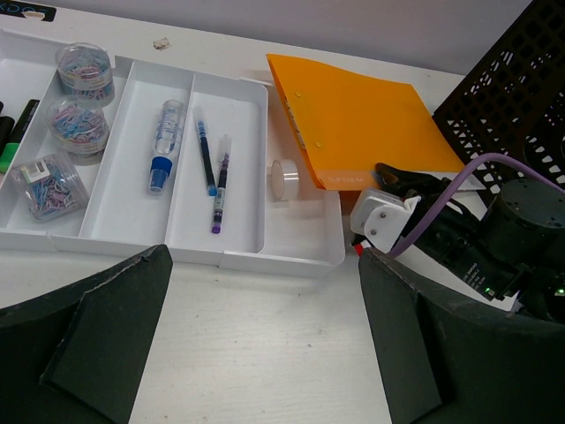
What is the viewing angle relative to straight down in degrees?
about 34°
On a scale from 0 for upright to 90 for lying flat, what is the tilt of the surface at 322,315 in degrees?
about 90°
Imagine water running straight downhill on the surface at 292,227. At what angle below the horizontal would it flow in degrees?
about 1°
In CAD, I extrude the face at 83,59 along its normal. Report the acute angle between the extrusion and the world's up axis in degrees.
about 2°
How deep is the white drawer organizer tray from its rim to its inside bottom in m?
about 0.034 metres
